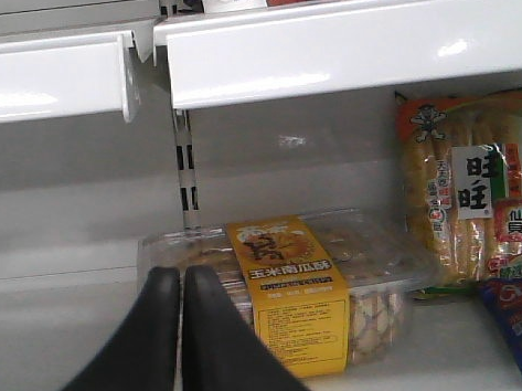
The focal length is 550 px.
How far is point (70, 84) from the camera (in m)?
0.226
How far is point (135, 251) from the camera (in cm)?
62.7
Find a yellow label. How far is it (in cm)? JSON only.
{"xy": [297, 287], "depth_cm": 41.0}
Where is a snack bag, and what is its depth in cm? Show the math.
Pixel: (466, 192)
Edge pixels: (464, 97), (478, 281)
Size in the image = sqrt((478 - 464)^2 + (281 - 97)^2) = 185 px
Real size ≈ 17.4 cm
Depth = focal length * real size / size in the image = 550 * 17.4 / 185 = 51.7 cm
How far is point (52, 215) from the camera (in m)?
0.616
